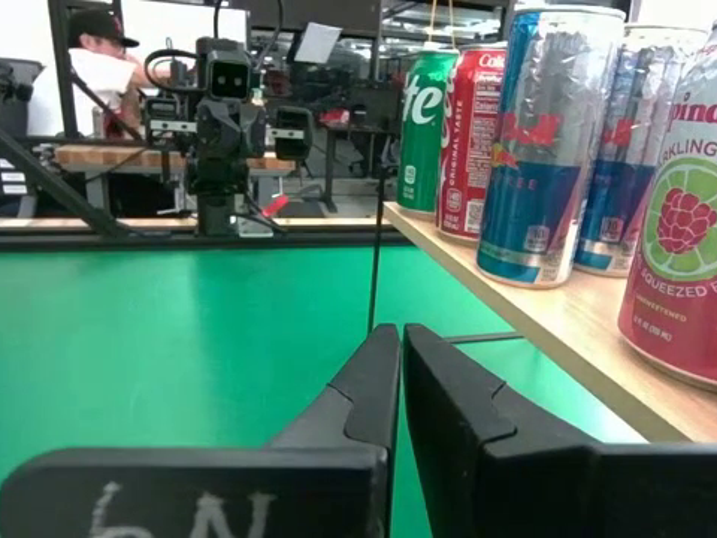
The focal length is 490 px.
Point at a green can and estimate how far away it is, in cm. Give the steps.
Pixel: (423, 94)
Endpoints: (410, 209), (434, 51)
Size in the image = √((434 − 410)² + (209 − 51)²) = 160 px
Actual size ≈ 11.8 cm
Depth = focal length × actual size / size in the image = 490 × 11.8 / 160 = 36.1 cm
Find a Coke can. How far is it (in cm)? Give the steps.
Pixel: (474, 87)
Endpoints: (455, 238), (479, 45)
Size in the image = √((479 − 455)² + (238 − 45)²) = 194 px
Actual size ≈ 12.1 cm
Depth = focal length × actual size / size in the image = 490 × 12.1 / 194 = 30.6 cm
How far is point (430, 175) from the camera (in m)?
0.370
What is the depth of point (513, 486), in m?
0.050
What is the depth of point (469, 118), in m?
0.301
